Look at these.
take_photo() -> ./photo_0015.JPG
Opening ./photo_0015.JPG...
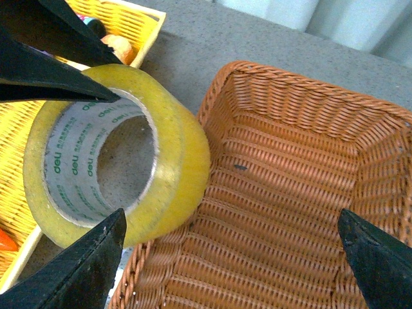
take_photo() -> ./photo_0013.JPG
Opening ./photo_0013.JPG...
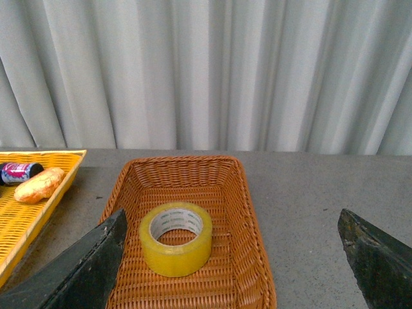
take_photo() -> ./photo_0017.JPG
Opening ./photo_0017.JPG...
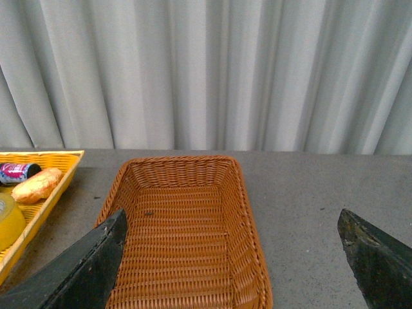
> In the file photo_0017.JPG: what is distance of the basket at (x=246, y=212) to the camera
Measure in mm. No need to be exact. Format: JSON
{"result_mm": 403}
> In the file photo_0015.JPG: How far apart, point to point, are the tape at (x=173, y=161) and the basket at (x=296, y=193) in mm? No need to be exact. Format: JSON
{"result_mm": 215}
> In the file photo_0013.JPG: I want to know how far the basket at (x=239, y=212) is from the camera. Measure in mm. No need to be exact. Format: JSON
{"result_mm": 430}
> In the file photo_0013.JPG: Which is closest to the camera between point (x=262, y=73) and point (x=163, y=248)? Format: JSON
{"result": "point (x=163, y=248)"}
